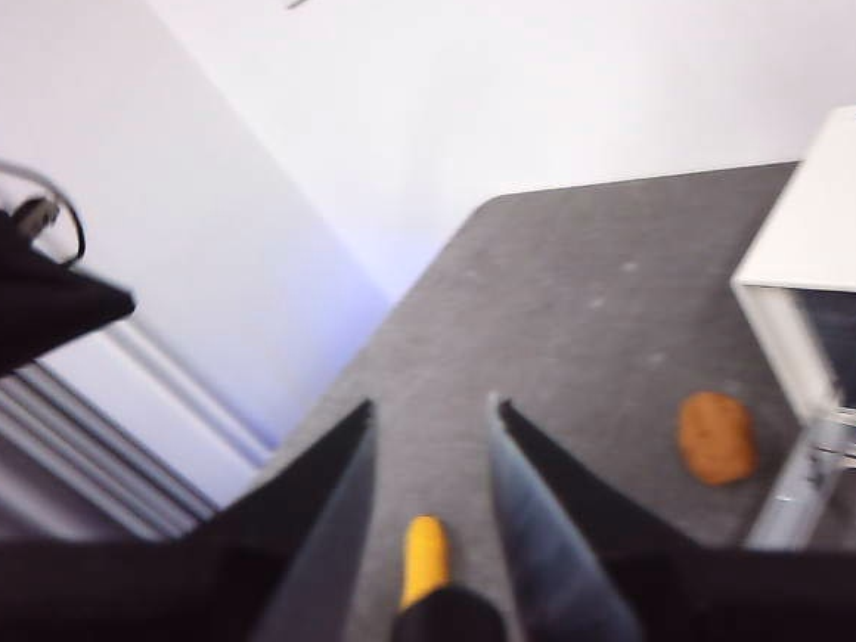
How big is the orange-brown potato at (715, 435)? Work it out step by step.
Actual size: about 7.9 cm
Edges: (709, 392), (723, 485)
Apparent size = sqrt((723 - 709)^2 + (485 - 392)^2) = 94 px
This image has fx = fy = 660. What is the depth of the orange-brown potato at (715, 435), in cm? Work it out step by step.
Depth = focal length * actual size / apparent size = 660 * 7.9 / 94 = 55.5 cm
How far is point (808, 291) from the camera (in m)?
0.452
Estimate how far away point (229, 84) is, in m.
1.477
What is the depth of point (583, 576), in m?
0.079
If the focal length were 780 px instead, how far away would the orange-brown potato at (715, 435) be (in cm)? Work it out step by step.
Depth = focal length * actual size / apparent size = 780 * 7.9 / 94 = 65.6 cm
